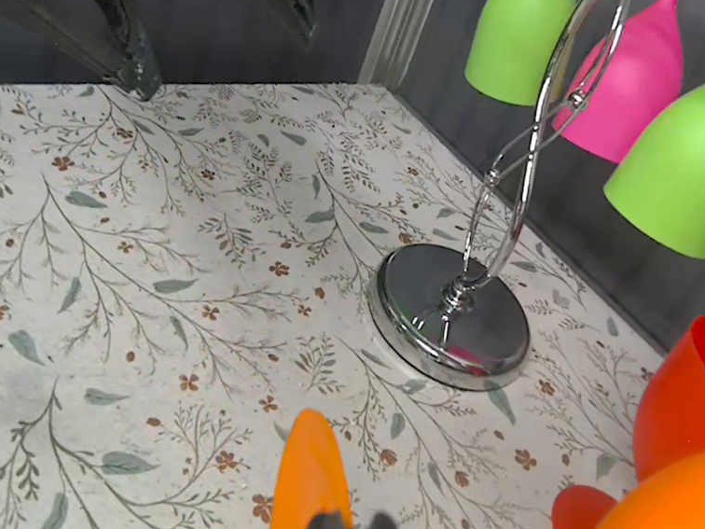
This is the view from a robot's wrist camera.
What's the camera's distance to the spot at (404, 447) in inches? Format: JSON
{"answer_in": 17.8}
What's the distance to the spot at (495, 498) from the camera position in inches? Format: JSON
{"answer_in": 17.6}
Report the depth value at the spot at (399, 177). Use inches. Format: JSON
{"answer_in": 27.9}
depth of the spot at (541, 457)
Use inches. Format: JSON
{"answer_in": 19.2}
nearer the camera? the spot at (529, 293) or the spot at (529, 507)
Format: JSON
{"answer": "spot at (529, 507)"}
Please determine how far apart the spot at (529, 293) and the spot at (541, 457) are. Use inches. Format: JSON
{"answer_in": 7.2}
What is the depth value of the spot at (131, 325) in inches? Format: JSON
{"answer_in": 17.6}
